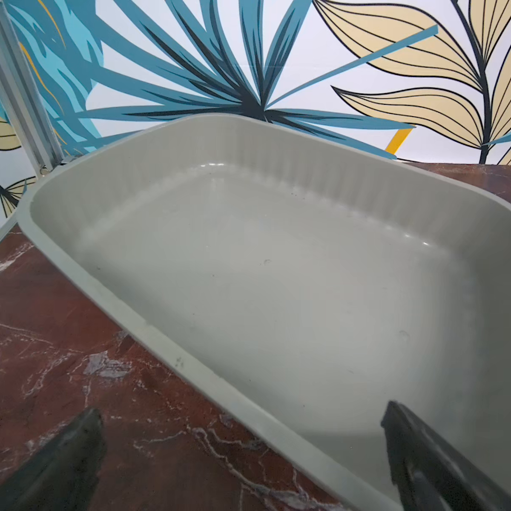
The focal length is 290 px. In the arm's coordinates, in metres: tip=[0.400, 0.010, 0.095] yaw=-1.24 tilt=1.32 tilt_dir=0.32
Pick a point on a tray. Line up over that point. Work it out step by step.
Tray: at (328, 281)
Where the gripper would land: (235, 485)
Error right in the picture ≈ 0.077 m
Error up in the picture ≈ 0.135 m
Picture right, in the arm's axes = (cos(yaw), sin(yaw)) = (cos(-1.24), sin(-1.24)) = (0.325, -0.946)
Picture up, in the arm's axes = (-sin(yaw), cos(yaw)) = (0.946, 0.325)
Move = error right * picture right + error up * picture up = 0.077 * (0.325, -0.946) + 0.135 * (0.946, 0.325) = (0.153, -0.029) m
Goal = tip + move = (0.400, 0.010) + (0.153, -0.029) = (0.553, -0.019) m
Distance to move = sqrt(0.153^2 + (-0.029)^2) = 0.156 m
Lined up to begin with (within 0.02 m)? 0.156 >= 0.02, so no
